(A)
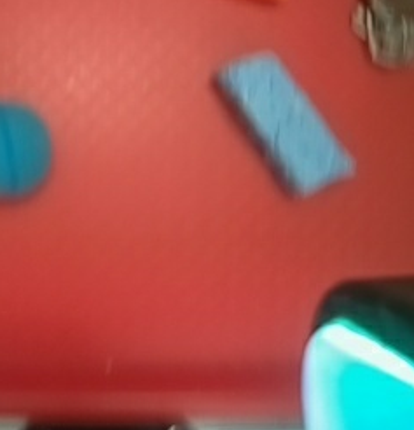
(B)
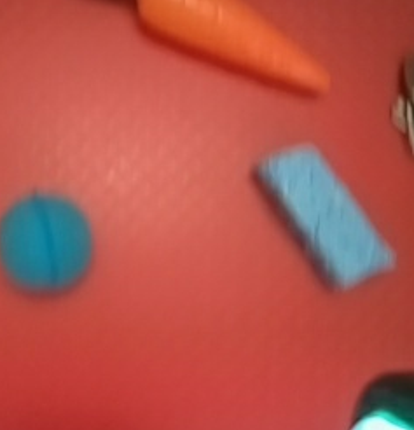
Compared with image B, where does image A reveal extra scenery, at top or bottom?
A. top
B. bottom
B
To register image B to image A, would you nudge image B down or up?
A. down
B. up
B
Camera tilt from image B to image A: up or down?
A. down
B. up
A
